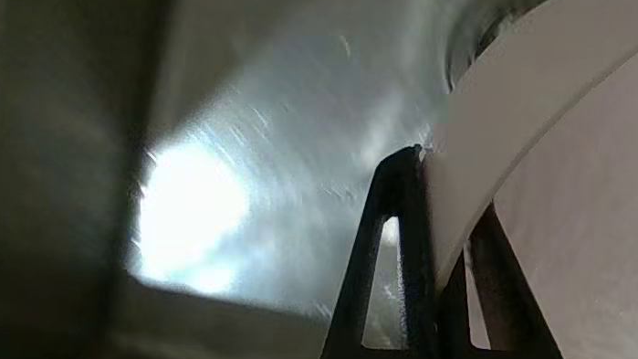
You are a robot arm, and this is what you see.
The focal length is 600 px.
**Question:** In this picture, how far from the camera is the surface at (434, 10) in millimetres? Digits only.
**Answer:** 417

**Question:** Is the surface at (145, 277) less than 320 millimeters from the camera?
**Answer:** no

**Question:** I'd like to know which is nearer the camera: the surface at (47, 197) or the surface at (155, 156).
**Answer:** surface at (47, 197)

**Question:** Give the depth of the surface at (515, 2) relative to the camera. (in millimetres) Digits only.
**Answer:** 419

